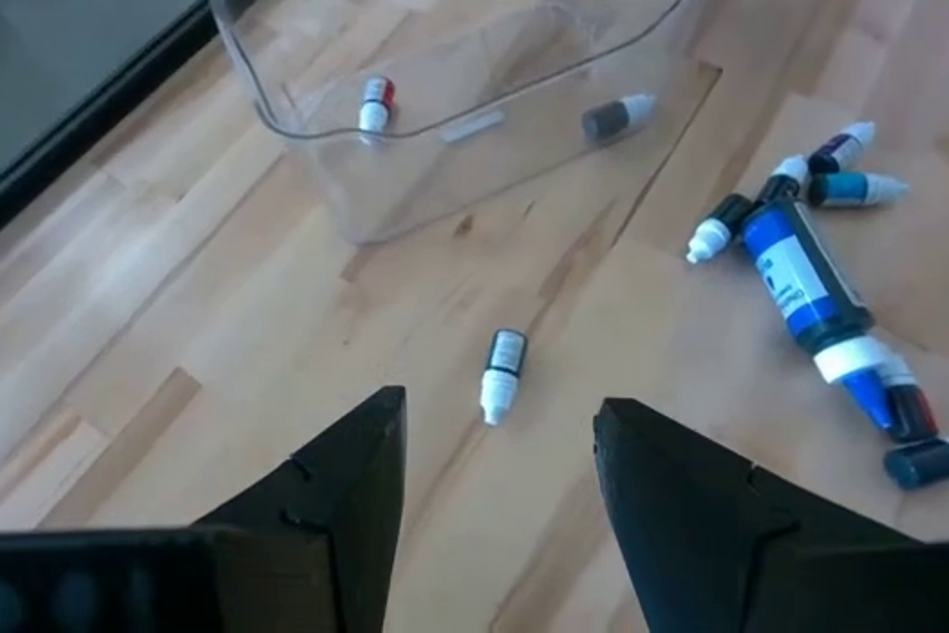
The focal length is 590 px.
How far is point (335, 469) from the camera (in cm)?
7.1
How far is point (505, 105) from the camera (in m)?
0.40
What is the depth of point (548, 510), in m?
0.28
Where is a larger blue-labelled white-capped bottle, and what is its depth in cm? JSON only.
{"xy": [828, 317], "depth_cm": 27.9}
